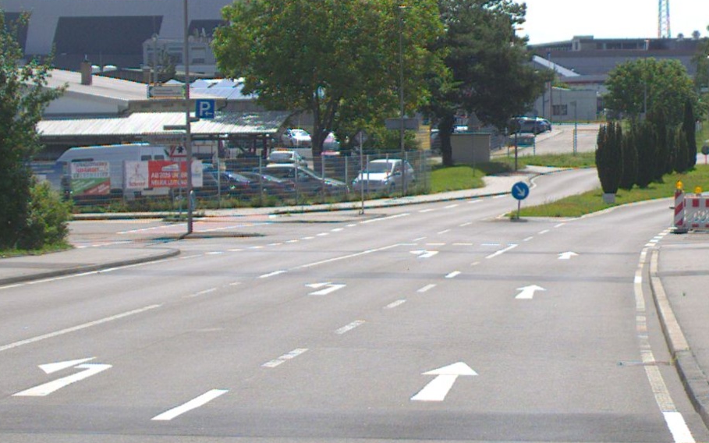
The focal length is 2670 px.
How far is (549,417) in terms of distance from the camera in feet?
59.7

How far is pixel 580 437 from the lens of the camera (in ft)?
54.9

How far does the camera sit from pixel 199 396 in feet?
65.1

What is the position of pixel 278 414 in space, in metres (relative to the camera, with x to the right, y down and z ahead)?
(-0.52, 1.29, 18.02)

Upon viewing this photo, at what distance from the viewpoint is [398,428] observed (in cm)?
1715

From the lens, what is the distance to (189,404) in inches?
735

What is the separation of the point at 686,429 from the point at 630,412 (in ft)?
4.53

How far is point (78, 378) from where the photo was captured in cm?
2152

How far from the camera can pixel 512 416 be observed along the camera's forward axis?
18.2 meters

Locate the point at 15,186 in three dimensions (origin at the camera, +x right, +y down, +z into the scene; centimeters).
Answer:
(-717, -73, 5689)

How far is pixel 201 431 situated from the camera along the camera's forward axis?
16959mm

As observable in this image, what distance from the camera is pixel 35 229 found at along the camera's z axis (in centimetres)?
5799

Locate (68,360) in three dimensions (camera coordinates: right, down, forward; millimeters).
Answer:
(-2521, 1219, 23634)
